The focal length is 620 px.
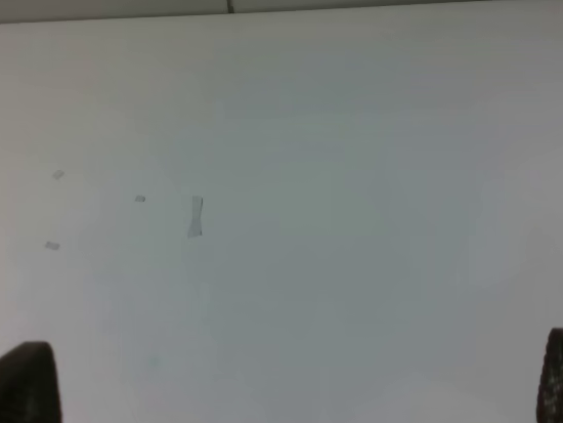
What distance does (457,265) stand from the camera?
1.514ft

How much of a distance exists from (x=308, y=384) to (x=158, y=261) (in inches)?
5.96

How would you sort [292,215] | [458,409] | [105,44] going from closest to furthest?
[458,409]
[292,215]
[105,44]

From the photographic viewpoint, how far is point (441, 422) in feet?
1.260

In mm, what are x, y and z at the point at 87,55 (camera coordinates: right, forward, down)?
(-205, 667, -164)

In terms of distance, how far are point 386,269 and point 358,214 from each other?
5.7 cm

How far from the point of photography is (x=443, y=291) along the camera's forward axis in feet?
1.466

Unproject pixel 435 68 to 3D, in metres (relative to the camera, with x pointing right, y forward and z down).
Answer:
(0.152, 0.622, -0.142)

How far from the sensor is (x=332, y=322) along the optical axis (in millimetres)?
433

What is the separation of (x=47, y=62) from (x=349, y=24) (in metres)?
0.323

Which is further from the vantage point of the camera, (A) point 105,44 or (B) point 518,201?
(A) point 105,44

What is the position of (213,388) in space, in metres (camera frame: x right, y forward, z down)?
(-0.044, 0.404, 0.115)

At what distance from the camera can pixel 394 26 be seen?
675 millimetres

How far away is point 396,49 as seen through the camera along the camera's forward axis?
64.6cm

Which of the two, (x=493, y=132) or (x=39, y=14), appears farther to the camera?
(x=39, y=14)

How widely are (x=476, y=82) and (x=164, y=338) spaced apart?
15.10 inches

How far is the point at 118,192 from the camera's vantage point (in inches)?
20.61

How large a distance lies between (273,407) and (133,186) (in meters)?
0.229

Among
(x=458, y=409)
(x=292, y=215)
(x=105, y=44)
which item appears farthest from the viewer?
(x=105, y=44)

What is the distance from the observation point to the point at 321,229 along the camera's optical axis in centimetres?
48.8

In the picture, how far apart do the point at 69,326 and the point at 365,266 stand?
0.712ft

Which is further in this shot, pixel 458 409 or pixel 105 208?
pixel 105 208

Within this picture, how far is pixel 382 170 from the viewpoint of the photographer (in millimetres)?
530
